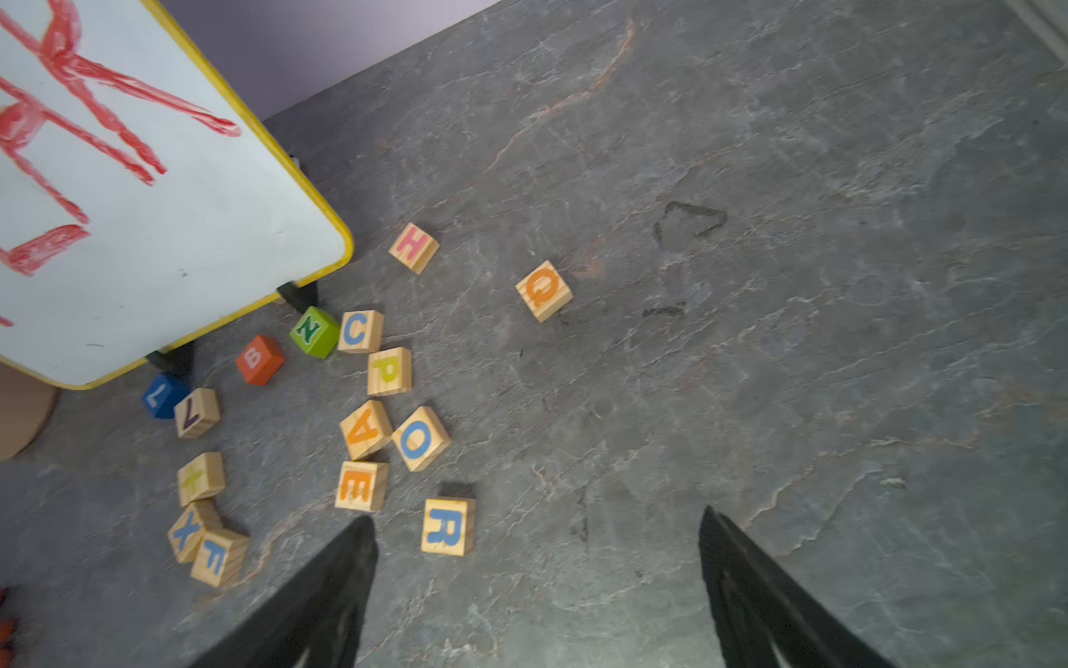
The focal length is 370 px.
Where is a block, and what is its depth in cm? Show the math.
Position in the image: (543, 288)
Opposite edges: (531, 273), (558, 309)
Size in the image = sqrt((558 - 531)^2 + (309 - 273)^2) = 45 px
True size ≈ 3.2 cm
Distance from the camera = focal length * true size / size in the image = 370 * 3.2 / 45 = 26.3 cm
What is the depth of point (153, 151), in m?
0.244
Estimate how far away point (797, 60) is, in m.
0.278
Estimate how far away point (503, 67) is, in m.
0.360
